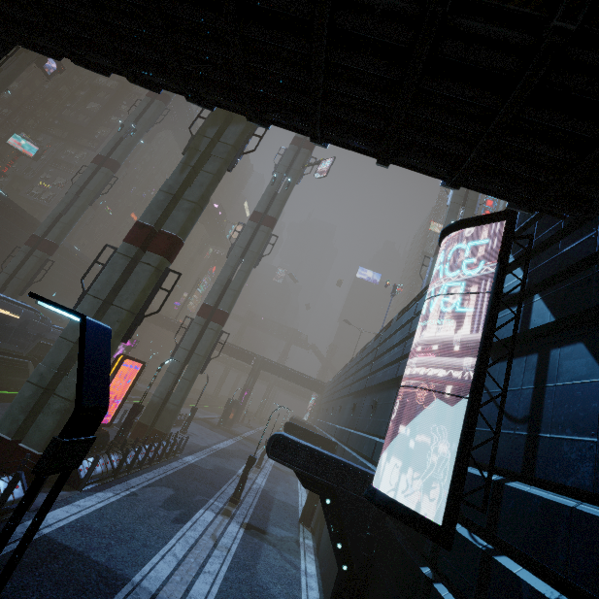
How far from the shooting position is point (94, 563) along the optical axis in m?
8.45

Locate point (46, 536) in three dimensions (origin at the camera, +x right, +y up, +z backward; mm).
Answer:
(-7046, -6596, -8700)

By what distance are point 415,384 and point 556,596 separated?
23.9 ft

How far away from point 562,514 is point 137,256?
567 inches

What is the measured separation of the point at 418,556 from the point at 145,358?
239 ft

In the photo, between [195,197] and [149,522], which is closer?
[149,522]

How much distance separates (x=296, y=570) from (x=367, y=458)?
539 cm

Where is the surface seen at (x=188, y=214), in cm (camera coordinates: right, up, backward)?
(-481, 372, -1362)

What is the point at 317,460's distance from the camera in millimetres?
8551

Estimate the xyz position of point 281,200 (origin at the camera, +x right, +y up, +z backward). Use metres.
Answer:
(-1.57, 8.53, -26.84)

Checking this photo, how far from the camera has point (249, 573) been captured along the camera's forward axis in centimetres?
1108

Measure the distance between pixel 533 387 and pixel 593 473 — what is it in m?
1.62

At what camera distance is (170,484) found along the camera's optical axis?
15869 millimetres

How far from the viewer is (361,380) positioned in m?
21.0

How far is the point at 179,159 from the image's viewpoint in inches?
2933

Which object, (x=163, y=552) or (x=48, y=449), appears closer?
(x=48, y=449)

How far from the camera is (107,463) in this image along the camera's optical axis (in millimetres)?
13824

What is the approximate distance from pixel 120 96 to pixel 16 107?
1623 centimetres

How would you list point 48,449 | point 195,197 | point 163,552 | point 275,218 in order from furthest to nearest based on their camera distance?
1. point 275,218
2. point 195,197
3. point 163,552
4. point 48,449

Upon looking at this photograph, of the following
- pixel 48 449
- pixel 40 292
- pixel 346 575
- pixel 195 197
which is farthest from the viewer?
pixel 40 292

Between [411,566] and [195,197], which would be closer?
[411,566]

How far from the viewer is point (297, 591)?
11.2m

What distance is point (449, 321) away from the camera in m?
8.80
